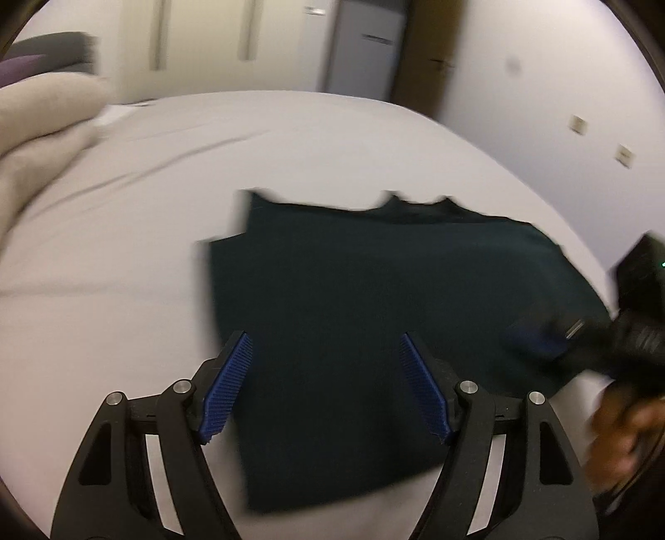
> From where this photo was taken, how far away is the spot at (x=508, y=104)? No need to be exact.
Measured from the camera, the spot at (x=508, y=104) is 1.3 meters away.
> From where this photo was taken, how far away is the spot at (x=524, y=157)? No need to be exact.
Measured from the camera, the spot at (x=524, y=157) is 1.3 meters away.
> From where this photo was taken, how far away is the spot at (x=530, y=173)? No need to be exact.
Measured from the camera, the spot at (x=530, y=173) is 1.2 meters away.
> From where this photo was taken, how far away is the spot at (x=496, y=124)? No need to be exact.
Measured from the camera, the spot at (x=496, y=124) is 1.4 meters away.
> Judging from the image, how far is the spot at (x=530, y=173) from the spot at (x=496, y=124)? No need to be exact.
A string stretched from the spot at (x=530, y=173) to the spot at (x=496, y=124) would measure 0.5 meters.
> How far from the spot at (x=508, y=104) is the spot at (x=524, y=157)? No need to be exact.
The real-world distance between the spot at (x=524, y=157) and the spot at (x=508, y=104) is approximately 0.5 meters.
